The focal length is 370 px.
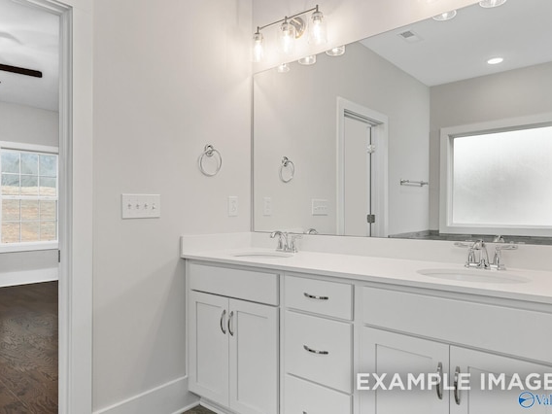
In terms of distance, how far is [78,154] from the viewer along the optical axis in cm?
166

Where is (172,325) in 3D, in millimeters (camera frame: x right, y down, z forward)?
(-573, 654, 2042)

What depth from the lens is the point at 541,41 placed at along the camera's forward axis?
5.03 ft

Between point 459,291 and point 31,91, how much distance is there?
18.2 feet

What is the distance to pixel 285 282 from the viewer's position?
5.46ft

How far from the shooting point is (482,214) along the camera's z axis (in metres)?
1.65

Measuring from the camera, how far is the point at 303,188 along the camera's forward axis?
2.35 meters

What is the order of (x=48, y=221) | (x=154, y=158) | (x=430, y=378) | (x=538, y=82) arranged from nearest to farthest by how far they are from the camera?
(x=430, y=378) < (x=538, y=82) < (x=154, y=158) < (x=48, y=221)

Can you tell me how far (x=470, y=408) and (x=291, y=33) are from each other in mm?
2087

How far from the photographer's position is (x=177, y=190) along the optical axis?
207cm

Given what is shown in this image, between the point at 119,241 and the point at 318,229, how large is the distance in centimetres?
111

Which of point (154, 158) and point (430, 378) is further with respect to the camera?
point (154, 158)

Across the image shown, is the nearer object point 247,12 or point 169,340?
point 169,340

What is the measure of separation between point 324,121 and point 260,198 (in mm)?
654

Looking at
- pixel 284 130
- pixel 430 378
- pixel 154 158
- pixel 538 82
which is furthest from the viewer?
pixel 284 130

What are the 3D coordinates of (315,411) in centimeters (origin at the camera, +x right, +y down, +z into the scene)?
(16, 85, 154)

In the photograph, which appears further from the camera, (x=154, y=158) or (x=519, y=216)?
(x=154, y=158)

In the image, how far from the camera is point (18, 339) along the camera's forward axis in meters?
3.08

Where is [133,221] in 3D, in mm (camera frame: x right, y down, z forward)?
(-722, 72, 1868)

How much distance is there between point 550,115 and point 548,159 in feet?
0.59

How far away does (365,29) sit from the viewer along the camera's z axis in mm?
2006

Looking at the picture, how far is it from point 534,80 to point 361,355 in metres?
1.33

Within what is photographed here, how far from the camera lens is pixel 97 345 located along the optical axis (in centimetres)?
173
